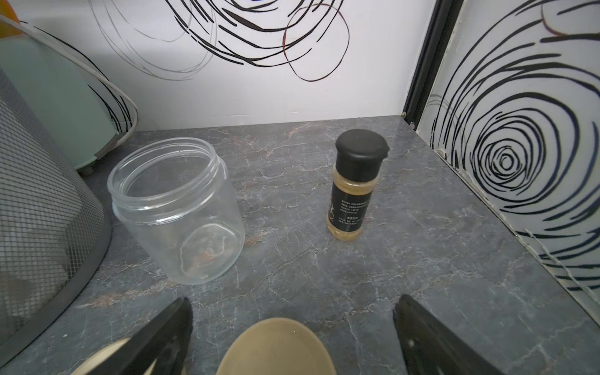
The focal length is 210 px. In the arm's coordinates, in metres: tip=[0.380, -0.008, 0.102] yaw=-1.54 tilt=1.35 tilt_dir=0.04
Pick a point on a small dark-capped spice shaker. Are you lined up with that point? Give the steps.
Small dark-capped spice shaker: pixel (353, 188)
Spot straight below the gripper: (299, 358)
Offset right in the image ≈ 0.048 m
Offset up in the image ≈ 0.097 m
Image right, in the arm's axes = (cos(yaw), sin(yaw)) = (cos(-1.54), sin(-1.54)) = (0.031, -1.000)
Image up, in the arm's axes = (-sin(yaw), cos(yaw)) = (1.000, 0.031)
Move = offset right * image right + offset up * image up = 0.048 * (0.031, -1.000) + 0.097 * (1.000, 0.031) = (0.098, -0.045) m
Goal = tip + move = (0.380, -0.008) + (0.098, -0.045) = (0.478, -0.053) m
Length of the move = sqrt(0.098^2 + (-0.045)^2) = 0.108 m
Lined up (within 0.02 m)? 0.108 >= 0.02, so no
